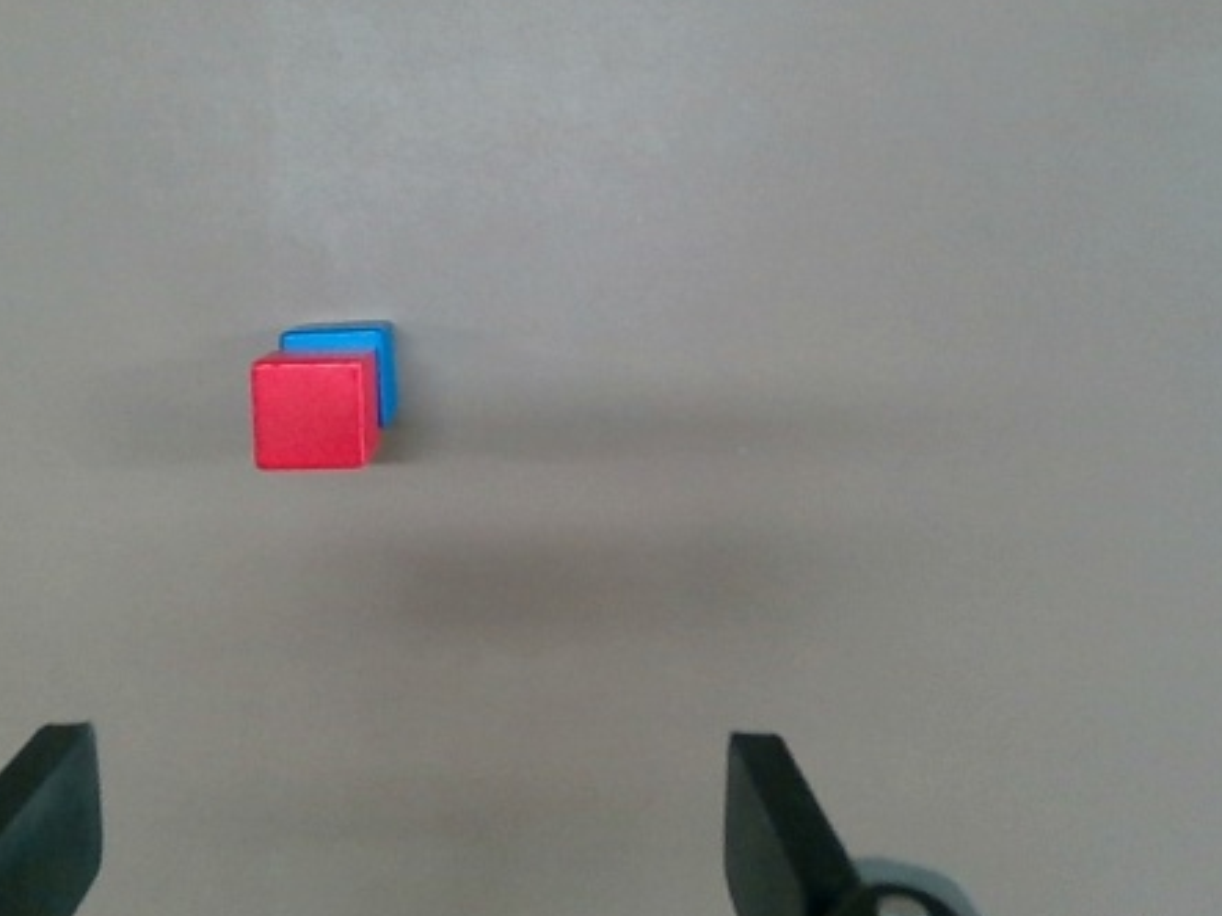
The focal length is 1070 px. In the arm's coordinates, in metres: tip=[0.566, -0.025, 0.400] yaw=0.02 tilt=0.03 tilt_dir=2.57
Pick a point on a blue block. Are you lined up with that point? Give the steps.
Blue block: at (351, 340)
Where the gripper would land: (486, 405)
Gap right in the picture: about -0.063 m
Gap up in the picture: about 0.038 m
Picture right, in the arm's axes = (cos(yaw), sin(yaw)) = (cos(0.02), sin(0.02)) = (1.000, 0.020)
Picture up, in the arm's axes = (-sin(yaw), cos(yaw)) = (-0.020, 1.000)
Move = gap right * picture right + gap up * picture up = -0.063 * (1.000, 0.020) + 0.038 * (-0.020, 1.000) = (-0.064, 0.037) m
Goal = tip + move = (0.566, -0.025) + (-0.064, 0.037) = (0.502, 0.012) m
Distance to move = sqrt((-0.064)^2 + 0.037^2) = 0.074 m
Lined up (within 0.02 m)? 0.074 >= 0.02, so no
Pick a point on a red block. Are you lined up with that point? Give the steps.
Red block: at (315, 409)
Where the gripper would land: (486, 405)
Gap right in the picture: about -0.072 m
Gap up in the picture: about 0.011 m
Picture right, in the arm's axes = (cos(yaw), sin(yaw)) = (cos(0.02), sin(0.02)) = (1.000, 0.020)
Picture up, in the arm's axes = (-sin(yaw), cos(yaw)) = (-0.020, 1.000)
Move = gap right * picture right + gap up * picture up = -0.072 * (1.000, 0.020) + 0.011 * (-0.020, 1.000) = (-0.072, 0.010) m
Goal = tip + move = (0.566, -0.025) + (-0.072, 0.010) = (0.494, -0.015) m
Distance to move = sqrt((-0.072)^2 + 0.010^2) = 0.073 m
Lined up (within 0.02 m)? 0.073 >= 0.02, so no
